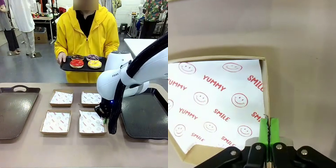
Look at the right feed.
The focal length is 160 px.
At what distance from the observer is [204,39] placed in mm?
152

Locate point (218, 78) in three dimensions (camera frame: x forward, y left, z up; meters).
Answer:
(0.151, 0.032, 0.005)

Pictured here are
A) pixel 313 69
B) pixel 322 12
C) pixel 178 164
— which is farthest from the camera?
pixel 178 164

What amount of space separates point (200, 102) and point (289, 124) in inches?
3.98

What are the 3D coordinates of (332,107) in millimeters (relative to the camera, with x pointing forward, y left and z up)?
(158, -87, -26)

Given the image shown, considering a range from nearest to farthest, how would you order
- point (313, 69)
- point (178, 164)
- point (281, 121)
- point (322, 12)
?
1. point (322, 12)
2. point (313, 69)
3. point (281, 121)
4. point (178, 164)

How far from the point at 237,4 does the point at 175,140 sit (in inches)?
7.05

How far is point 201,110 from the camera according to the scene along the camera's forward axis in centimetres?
17.5

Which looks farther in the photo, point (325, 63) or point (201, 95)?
point (201, 95)

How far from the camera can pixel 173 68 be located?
0.143 meters

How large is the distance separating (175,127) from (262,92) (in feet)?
0.392

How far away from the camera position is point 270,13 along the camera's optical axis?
0.431ft

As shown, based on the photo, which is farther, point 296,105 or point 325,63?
point 296,105

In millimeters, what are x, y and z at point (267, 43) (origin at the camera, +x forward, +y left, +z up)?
(143, -14, 37)

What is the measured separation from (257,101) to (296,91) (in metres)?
0.041

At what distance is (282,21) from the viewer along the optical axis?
13.2cm

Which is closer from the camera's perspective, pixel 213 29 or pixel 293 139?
pixel 213 29

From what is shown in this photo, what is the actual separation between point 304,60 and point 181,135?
0.572 feet

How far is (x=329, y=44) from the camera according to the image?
132 mm

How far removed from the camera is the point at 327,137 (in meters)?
0.175

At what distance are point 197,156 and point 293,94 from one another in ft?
0.505

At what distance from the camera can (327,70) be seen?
0.142 metres

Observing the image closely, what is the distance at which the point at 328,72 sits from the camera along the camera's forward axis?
0.143 meters
